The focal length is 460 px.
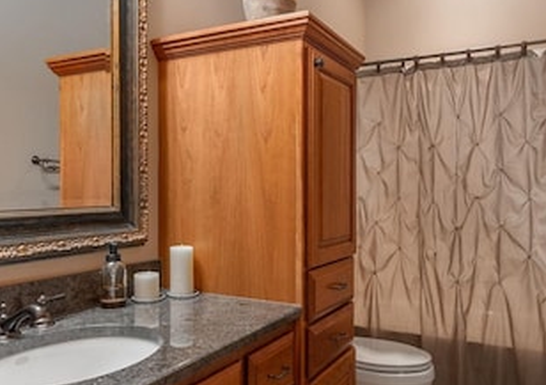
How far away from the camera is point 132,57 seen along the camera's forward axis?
1533mm

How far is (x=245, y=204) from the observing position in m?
1.49

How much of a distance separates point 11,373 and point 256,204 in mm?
765

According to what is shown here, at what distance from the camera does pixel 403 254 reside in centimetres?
254

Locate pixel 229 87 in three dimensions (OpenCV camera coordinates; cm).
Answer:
(-13, -34, 152)

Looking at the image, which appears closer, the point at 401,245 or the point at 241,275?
the point at 241,275

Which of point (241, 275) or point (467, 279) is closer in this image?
point (241, 275)

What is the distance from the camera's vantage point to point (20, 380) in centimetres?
105

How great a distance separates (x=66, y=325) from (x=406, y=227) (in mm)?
1852

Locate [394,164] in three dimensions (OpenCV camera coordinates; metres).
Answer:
(0.70, -0.16, 2.57)

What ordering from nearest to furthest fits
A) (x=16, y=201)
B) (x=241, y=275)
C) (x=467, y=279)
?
(x=16, y=201), (x=241, y=275), (x=467, y=279)

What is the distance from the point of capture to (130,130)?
5.02 feet

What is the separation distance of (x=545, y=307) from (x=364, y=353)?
94cm

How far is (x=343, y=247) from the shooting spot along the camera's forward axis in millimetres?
1665

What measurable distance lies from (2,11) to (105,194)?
547mm

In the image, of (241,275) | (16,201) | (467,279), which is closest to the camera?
(16,201)

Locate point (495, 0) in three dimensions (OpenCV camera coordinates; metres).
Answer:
(1.37, -1.17, 2.74)

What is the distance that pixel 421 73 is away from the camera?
251 cm

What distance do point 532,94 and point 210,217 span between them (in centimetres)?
177

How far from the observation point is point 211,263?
1.55 metres

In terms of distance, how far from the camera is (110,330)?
120 cm

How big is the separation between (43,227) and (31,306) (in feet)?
0.69
